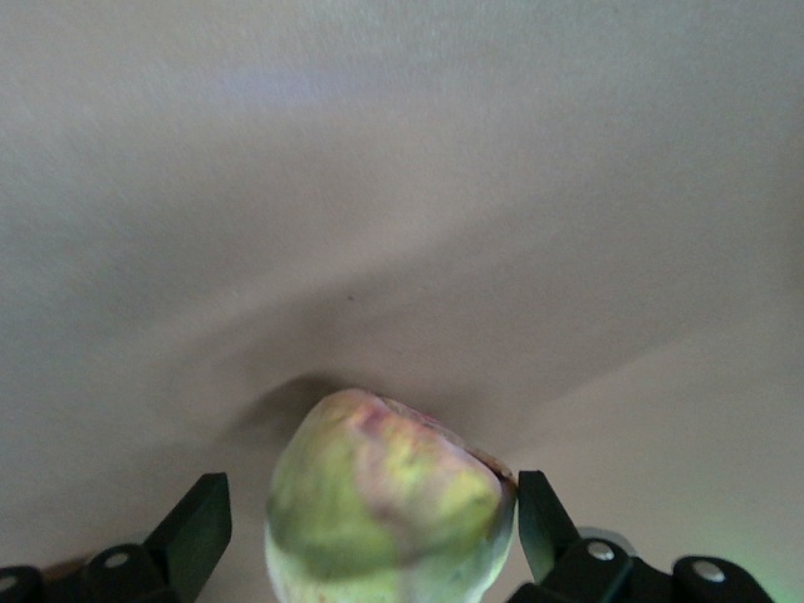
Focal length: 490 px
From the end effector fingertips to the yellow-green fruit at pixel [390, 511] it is 4 centimeters.
